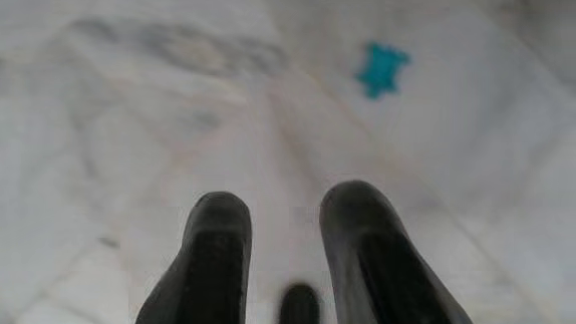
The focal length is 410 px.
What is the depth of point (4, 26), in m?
0.815
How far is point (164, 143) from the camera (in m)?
0.673
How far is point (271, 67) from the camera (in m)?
0.676
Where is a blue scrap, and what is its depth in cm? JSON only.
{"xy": [382, 69], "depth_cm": 65.9}
